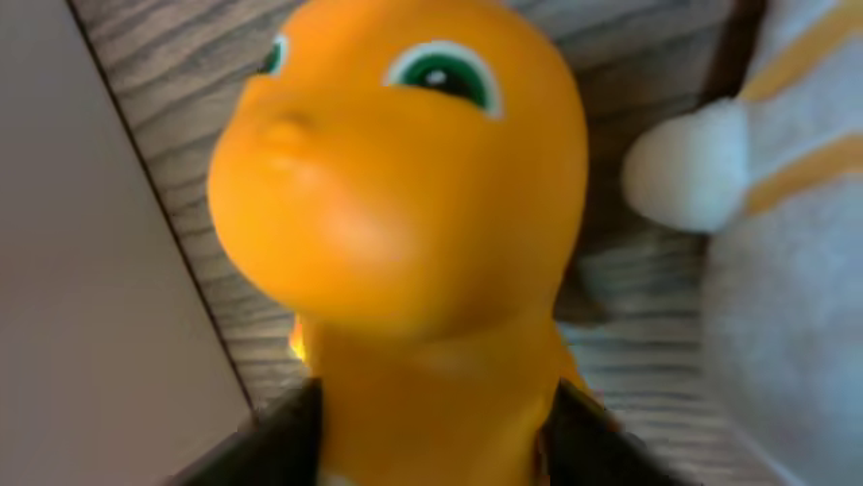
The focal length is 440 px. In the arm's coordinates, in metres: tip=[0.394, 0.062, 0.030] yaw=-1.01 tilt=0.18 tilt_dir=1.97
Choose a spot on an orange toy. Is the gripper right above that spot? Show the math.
Orange toy: pixel (403, 176)
Going straight down, the gripper lands at: (426, 402)
Error right in the image ≈ -0.001 m
Error up in the image ≈ 0.054 m
Image right, in the arm's axes = (cos(yaw), sin(yaw)) = (cos(-1.01), sin(-1.01)) = (0.532, -0.847)
Image up, in the arm's axes = (-sin(yaw), cos(yaw)) = (0.847, 0.532)
Move = error right · image right + error up · image up = -0.001 · (0.532, -0.847) + 0.054 · (0.847, 0.532) = (0.045, 0.030) m
New position = tip + move = (0.394, 0.062) + (0.045, 0.030) = (0.439, 0.092) m
Length of the move = √(0.045² + 0.030²) = 0.054 m
Lined up (within 0.02 m)? 0.054 ≥ 0.02, so no
